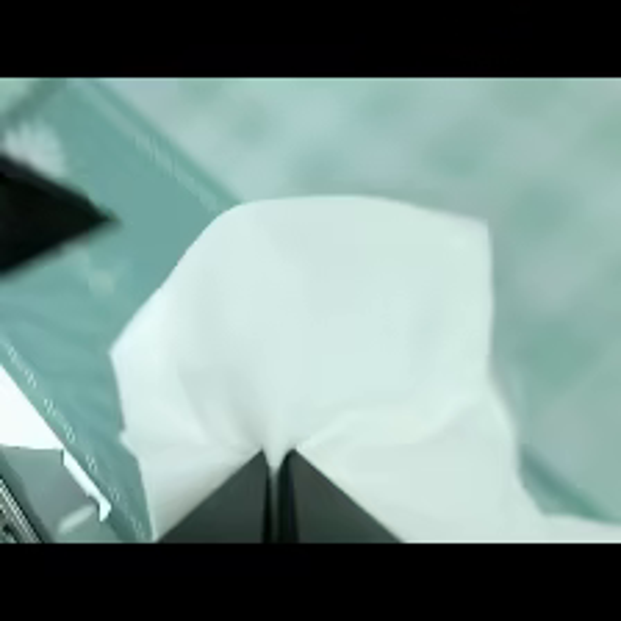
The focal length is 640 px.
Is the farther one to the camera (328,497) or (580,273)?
(580,273)

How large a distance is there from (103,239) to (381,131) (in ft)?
0.865

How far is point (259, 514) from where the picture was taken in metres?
0.146

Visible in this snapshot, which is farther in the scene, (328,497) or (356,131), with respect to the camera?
(356,131)

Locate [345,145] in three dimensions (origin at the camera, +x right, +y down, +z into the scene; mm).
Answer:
(61, -162, 516)

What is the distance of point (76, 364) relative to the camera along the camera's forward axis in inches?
21.94

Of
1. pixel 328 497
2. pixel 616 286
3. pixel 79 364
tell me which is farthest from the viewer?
pixel 79 364

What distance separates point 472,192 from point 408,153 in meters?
0.063

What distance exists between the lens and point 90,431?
21.43 inches

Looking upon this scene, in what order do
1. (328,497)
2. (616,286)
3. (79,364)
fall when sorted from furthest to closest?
1. (79,364)
2. (616,286)
3. (328,497)

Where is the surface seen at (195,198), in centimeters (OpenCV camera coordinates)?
(-6.5, -12.9, 55.8)

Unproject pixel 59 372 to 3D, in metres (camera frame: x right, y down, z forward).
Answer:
(-0.186, 0.025, 0.562)

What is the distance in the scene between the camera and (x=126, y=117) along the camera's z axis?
0.621 meters

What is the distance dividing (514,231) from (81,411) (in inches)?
14.78

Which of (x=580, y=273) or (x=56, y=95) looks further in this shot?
(x=56, y=95)

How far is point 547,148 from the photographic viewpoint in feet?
1.462

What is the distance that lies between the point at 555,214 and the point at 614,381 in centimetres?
11.8

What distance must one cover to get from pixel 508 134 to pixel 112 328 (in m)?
0.352

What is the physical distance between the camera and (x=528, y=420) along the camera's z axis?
0.396 meters

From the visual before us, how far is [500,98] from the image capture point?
469mm

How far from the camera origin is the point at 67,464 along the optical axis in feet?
1.802

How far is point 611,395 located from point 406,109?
0.875 feet

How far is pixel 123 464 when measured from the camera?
0.524m
